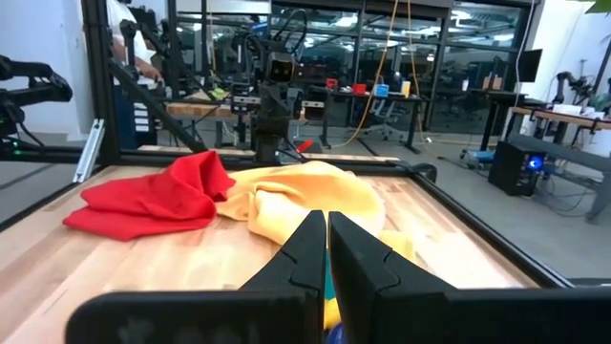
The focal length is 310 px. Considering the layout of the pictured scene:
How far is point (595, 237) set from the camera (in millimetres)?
2331

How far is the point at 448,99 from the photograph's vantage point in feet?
15.310

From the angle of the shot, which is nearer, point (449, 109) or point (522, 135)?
point (522, 135)

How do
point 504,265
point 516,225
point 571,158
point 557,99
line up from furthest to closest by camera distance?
point 557,99
point 571,158
point 516,225
point 504,265

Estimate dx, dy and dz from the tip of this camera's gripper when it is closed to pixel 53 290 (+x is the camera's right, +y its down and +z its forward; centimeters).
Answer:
(-28.0, 11.2, 22.4)

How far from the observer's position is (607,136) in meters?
2.832

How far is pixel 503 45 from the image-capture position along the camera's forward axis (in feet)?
14.868

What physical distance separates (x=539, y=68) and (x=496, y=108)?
64.9cm

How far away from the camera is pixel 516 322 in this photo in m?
0.037

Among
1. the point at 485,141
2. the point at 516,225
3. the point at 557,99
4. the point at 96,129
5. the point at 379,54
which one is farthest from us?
the point at 379,54

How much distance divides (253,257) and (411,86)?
4399mm

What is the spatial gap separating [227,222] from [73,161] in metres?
0.462

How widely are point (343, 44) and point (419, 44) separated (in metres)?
1.117

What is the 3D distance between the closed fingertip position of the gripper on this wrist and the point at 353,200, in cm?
44.0

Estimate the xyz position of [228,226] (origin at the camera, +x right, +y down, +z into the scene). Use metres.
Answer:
(-0.117, 0.089, 0.490)

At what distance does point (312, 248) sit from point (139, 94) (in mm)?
746

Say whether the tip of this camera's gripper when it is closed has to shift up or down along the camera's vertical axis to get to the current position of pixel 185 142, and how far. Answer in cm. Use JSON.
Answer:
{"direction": "up", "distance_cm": 8.3}

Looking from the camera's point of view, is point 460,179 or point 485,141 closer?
point 460,179

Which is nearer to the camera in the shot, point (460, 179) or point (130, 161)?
point (130, 161)

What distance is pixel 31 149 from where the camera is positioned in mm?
706

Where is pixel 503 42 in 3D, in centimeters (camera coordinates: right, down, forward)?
(295.7, -188.6, 454.5)

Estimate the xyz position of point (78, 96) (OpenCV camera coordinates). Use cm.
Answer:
(-250.4, -82.8, 343.5)

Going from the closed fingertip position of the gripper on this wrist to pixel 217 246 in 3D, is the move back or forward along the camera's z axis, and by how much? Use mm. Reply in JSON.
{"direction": "forward", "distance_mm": 328}

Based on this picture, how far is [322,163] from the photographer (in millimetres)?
637

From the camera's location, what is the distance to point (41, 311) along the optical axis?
12.05 inches

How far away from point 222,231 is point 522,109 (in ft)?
12.372

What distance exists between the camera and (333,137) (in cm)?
447.5
